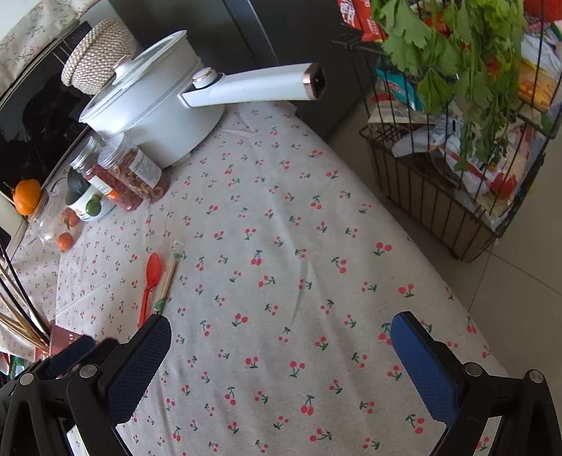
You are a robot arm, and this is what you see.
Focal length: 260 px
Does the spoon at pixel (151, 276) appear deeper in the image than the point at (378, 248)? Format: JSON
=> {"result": true}
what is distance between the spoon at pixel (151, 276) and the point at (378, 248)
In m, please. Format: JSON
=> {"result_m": 0.279}
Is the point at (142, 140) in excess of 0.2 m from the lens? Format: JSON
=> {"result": true}
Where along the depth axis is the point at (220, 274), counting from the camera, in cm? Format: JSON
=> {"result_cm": 28.2}
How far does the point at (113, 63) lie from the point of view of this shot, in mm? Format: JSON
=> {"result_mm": 332}
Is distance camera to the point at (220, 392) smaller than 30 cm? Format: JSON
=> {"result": true}
